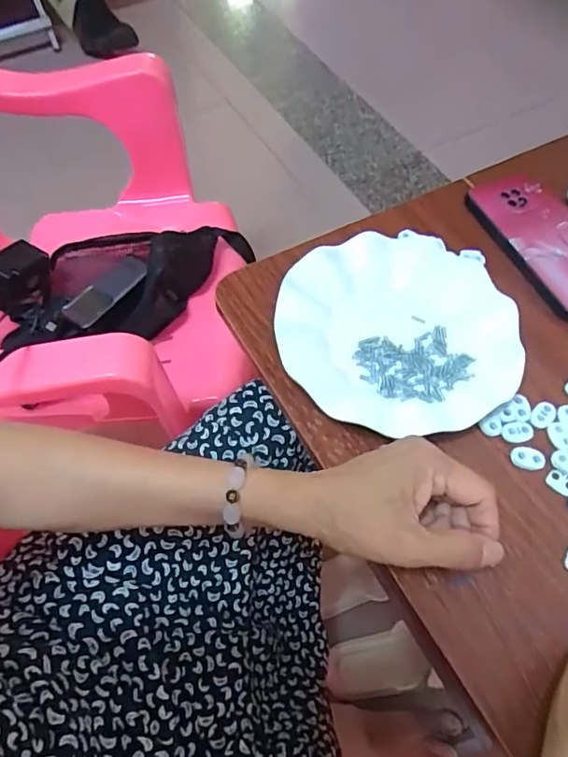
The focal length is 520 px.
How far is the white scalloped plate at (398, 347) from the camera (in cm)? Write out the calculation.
Opposite edges: (274, 334), (520, 334)
True size: about 19.6 cm
Size in the image = 520 - 274 = 246 px
Distance = focal length * true size / size in the image = 520 * 19.6 / 246 = 41.4 cm
